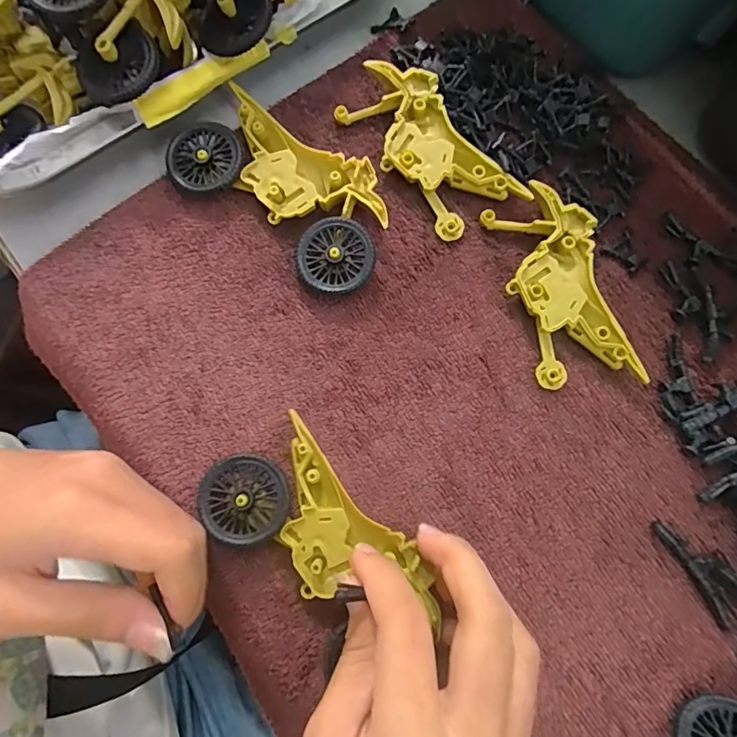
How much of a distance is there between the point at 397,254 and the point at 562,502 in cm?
14.2

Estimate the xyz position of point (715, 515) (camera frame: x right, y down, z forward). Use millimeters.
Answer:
(160, 68, 224)

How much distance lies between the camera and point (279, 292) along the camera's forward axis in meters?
0.24

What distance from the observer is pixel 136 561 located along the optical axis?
170 mm

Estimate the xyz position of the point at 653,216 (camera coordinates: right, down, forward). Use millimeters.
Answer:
(148, -79, 253)

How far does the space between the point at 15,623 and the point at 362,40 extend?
316mm

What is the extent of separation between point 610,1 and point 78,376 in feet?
1.08

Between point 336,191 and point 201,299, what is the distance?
85mm

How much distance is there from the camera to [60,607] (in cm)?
17.0

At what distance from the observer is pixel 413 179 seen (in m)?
0.25

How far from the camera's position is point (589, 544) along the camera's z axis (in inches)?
8.61

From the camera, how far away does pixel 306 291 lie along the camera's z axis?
23.9 cm

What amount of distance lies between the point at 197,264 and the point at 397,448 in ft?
0.44

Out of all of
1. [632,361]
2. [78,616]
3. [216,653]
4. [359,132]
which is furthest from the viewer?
[216,653]

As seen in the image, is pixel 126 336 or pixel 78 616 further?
pixel 126 336

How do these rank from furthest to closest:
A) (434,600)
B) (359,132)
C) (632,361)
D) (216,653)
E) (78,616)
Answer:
(216,653) > (359,132) > (632,361) > (434,600) > (78,616)

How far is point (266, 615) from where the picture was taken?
20.7cm

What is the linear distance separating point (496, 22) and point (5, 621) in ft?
1.17

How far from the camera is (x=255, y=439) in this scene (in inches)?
8.82

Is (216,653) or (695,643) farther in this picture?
(216,653)

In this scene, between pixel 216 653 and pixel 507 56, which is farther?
pixel 216 653

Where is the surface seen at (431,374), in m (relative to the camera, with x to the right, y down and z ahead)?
(0.030, 0.003, 0.234)

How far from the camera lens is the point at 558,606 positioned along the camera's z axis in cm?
21.2
